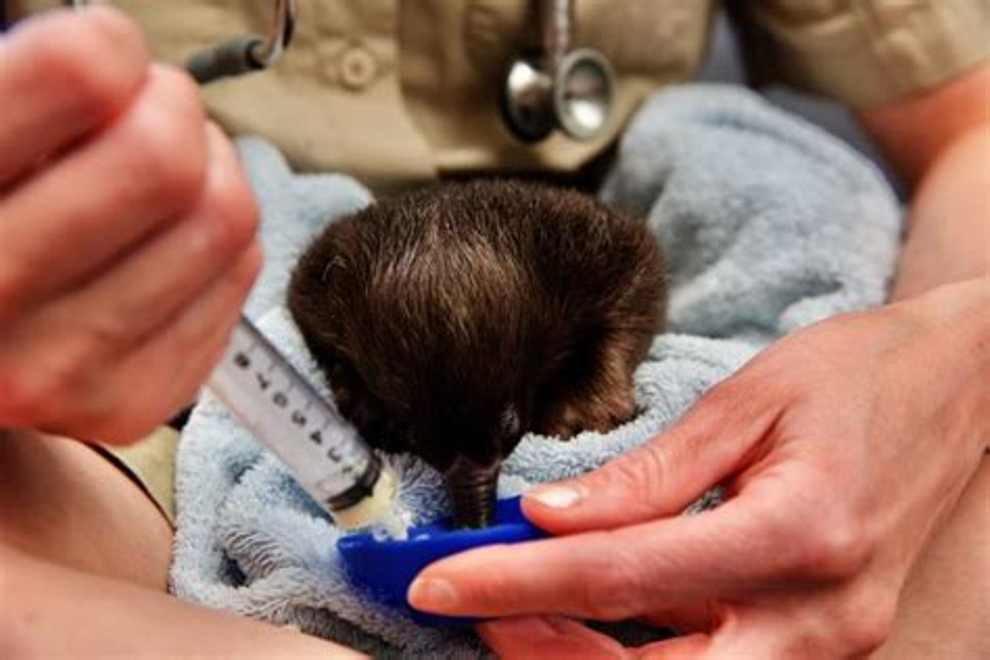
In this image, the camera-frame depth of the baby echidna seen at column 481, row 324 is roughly 553 millimetres.
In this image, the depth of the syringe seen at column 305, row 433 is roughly 472 millimetres.
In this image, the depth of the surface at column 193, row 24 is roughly 683 millimetres.
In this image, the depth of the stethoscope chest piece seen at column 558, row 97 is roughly 688 millimetres.
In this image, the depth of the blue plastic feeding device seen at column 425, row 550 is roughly 486 millimetres.
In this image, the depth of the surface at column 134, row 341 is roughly 419 millimetres.
